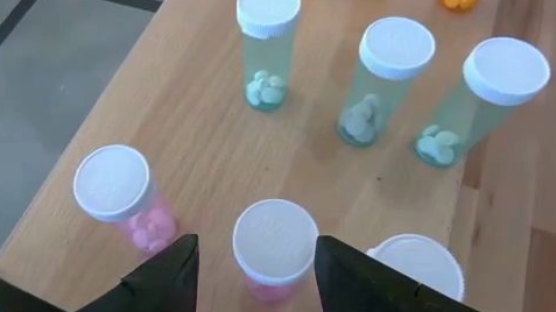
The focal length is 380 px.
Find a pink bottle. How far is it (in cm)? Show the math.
Position in the image: (117, 195)
Edges: (95, 217), (156, 186)
Apparent size = sqrt((156 - 95)^2 + (217 - 186)^2) = 68 px
Physical size: about 2.2 cm
Distance = focal length * physical size / apparent size = 380 * 2.2 / 68 = 12.3 cm
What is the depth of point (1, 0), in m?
1.70
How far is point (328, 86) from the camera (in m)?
0.21
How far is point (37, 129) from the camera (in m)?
1.41
